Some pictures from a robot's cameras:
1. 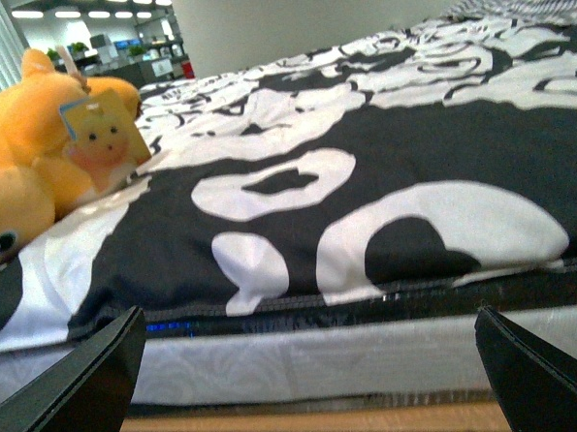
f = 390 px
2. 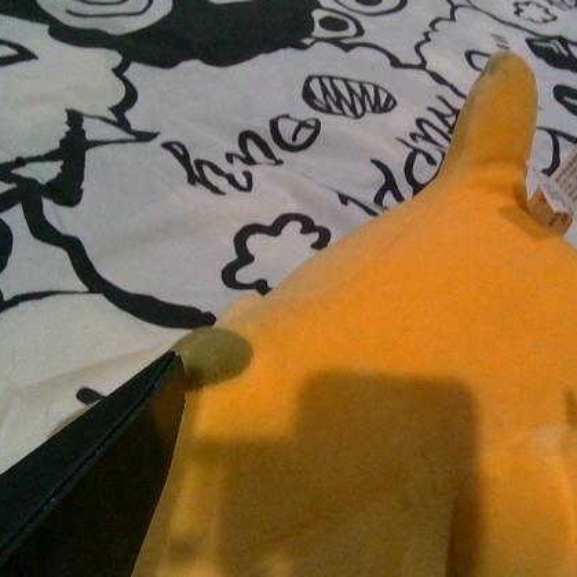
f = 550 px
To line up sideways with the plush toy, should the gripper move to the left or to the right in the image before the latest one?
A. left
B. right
A
